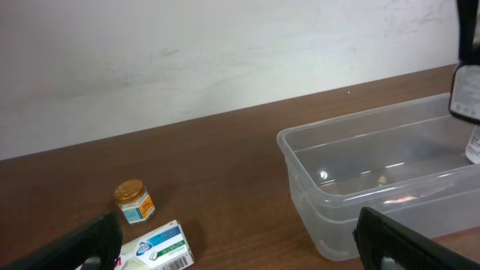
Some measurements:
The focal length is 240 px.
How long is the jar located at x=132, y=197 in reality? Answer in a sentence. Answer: The estimate for the length of the jar located at x=132, y=197 is 5.8 centimetres.
